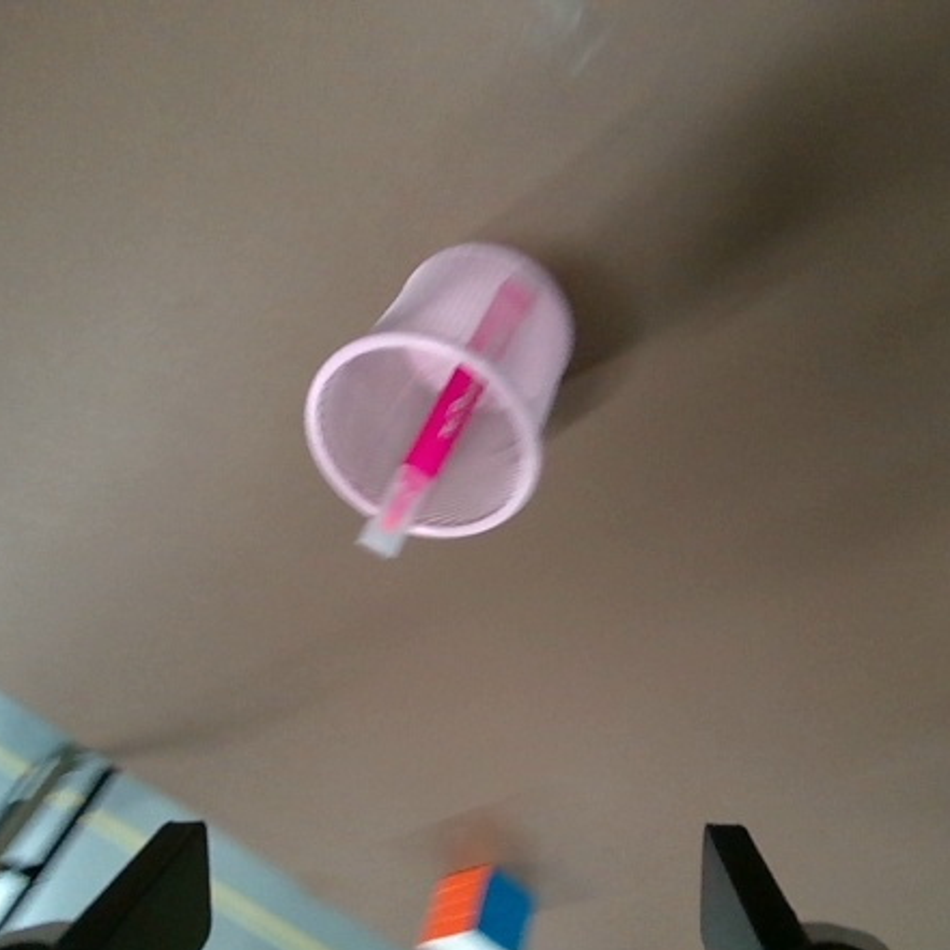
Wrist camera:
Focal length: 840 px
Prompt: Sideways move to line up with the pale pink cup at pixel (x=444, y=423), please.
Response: 1.7 centimetres to the left

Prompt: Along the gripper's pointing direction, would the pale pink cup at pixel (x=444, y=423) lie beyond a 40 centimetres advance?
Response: No

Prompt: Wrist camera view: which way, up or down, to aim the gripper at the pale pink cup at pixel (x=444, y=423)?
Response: Up

